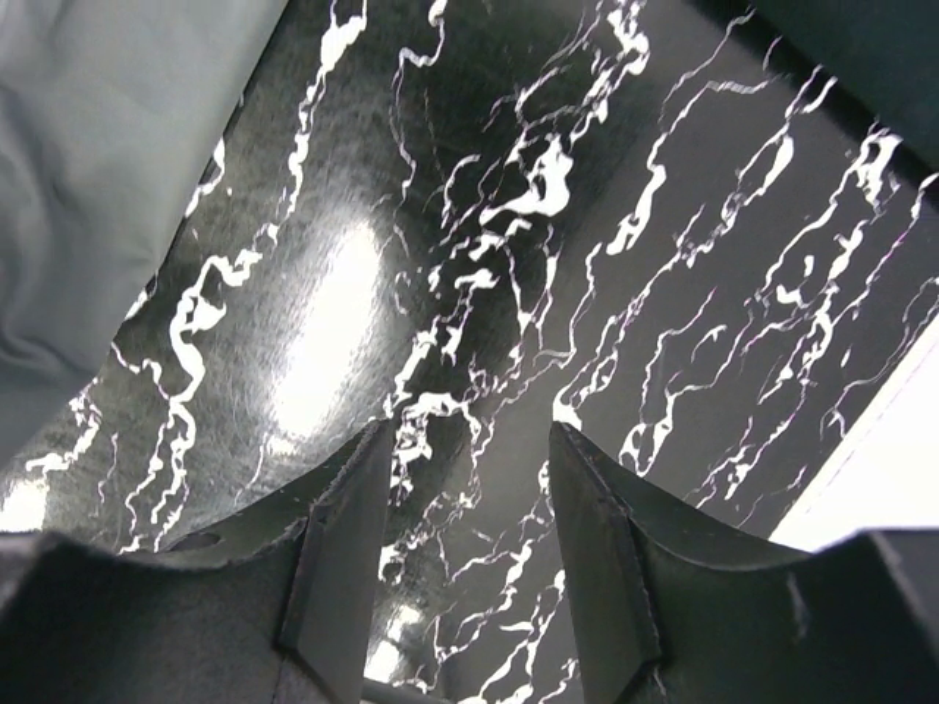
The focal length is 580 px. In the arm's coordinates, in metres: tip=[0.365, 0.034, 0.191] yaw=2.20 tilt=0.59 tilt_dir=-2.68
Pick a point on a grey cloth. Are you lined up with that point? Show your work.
Grey cloth: pixel (122, 88)
Where the gripper would land: (436, 301)
Offset right in the picture ≈ -0.148 m
Offset up in the picture ≈ 0.110 m
Picture right, in the arm's axes = (cos(yaw), sin(yaw)) = (cos(2.20), sin(2.20)) = (-0.589, 0.808)
Picture up, in the arm's axes = (-sin(yaw), cos(yaw)) = (-0.808, -0.589)
Move = offset right * picture right + offset up * picture up = -0.148 * (-0.589, 0.808) + 0.110 * (-0.808, -0.589) = (-0.002, -0.184) m
Goal = tip + move = (0.365, 0.034) + (-0.002, -0.184) = (0.363, -0.150) m
Distance to move = sqrt((-0.002)^2 + (-0.184)^2) = 0.184 m
Lined up (within 0.02 m)? 0.184 >= 0.02, so no
